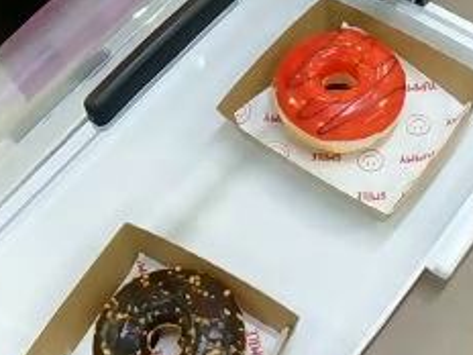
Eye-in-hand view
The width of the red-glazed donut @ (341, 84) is 3.5 in.
